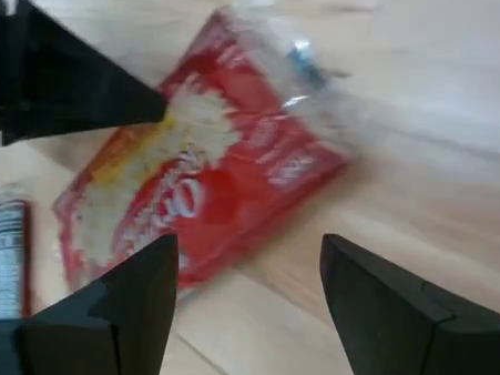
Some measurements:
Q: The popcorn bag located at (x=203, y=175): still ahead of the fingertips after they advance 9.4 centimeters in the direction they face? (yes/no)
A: No
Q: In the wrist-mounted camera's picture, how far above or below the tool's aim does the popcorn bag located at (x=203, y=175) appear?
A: Up: 0.2 centimeters
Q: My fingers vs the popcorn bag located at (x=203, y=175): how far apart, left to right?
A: Left: 1.7 centimeters
